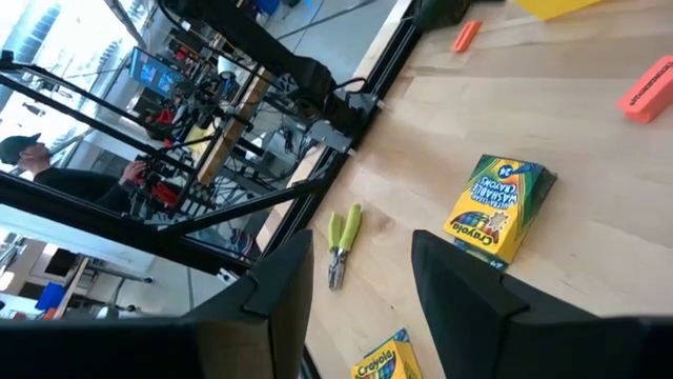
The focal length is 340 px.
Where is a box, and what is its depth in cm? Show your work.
Position in the image: (508, 187)
Endpoints: (465, 188), (531, 223)
Span in pixels = √((531 - 465)² + (223 - 188)²) = 75 px
True span ≈ 7.6 cm
Depth = focal length × true span / span in pixels = 340 × 7.6 / 75 = 34.5 cm
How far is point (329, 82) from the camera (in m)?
0.612
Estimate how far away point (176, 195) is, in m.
1.946
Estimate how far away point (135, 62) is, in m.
2.953
